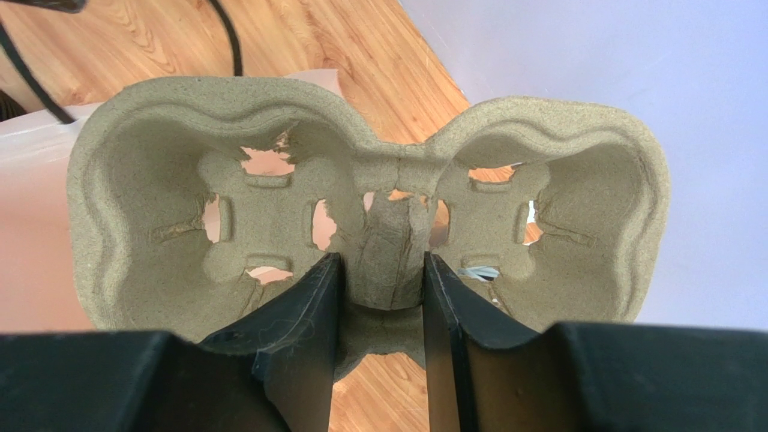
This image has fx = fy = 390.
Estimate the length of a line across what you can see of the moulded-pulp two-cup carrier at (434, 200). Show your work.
Real span ≈ 20.1 cm
Edge pixels: (69, 211), (668, 193)
Apparent span = √((668 − 69)² + (211 − 193)²) = 599 px
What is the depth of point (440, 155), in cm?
11.8
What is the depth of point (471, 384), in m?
0.062
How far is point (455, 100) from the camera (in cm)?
58.1
